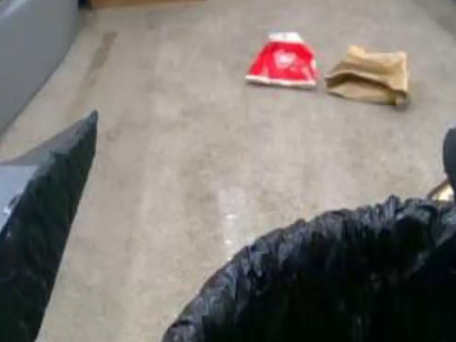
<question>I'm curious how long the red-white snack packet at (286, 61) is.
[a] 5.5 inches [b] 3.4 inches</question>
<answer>a</answer>
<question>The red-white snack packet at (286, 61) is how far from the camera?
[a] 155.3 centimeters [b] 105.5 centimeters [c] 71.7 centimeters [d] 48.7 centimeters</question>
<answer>b</answer>
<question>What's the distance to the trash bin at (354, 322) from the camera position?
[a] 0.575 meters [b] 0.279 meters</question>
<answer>b</answer>
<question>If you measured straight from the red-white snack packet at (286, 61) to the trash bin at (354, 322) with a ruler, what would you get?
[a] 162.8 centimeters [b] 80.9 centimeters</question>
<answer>b</answer>
